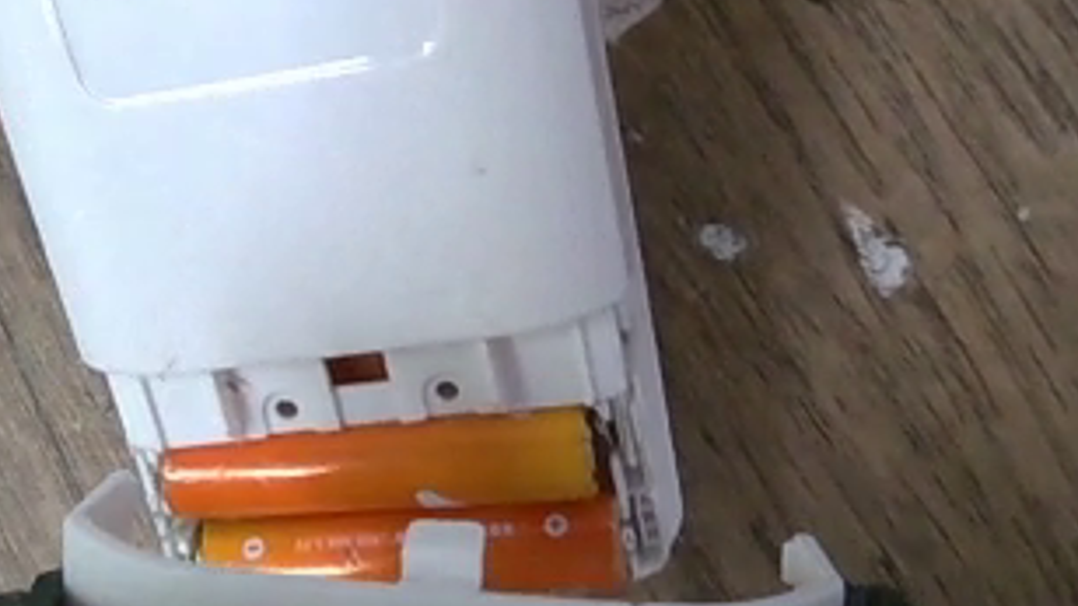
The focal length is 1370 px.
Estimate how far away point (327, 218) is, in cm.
11.5
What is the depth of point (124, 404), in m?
0.125
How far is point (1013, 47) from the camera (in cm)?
14.6
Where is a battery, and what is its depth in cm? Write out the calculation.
Position in the image: (544, 548)
Endpoints: (201, 546), (621, 546)
Size in pixels = 621 - 201 = 420 px
True size ≈ 3.9 cm
Depth = focal length · true size / size in pixels = 1370 · 3.9 / 420 = 12.7 cm
